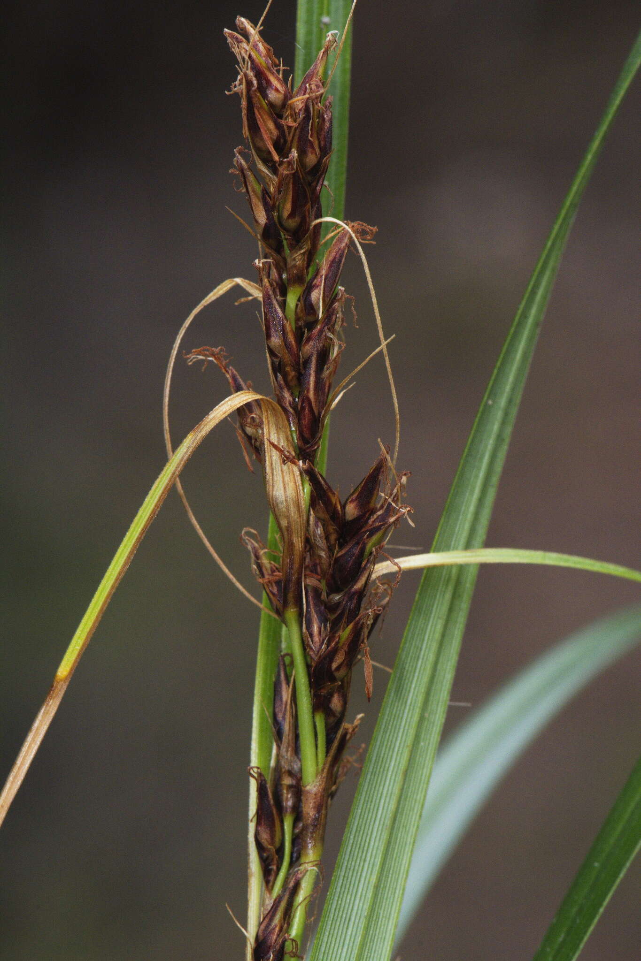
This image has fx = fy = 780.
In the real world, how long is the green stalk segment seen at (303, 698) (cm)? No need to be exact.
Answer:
2 cm
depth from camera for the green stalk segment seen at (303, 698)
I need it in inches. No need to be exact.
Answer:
4 in
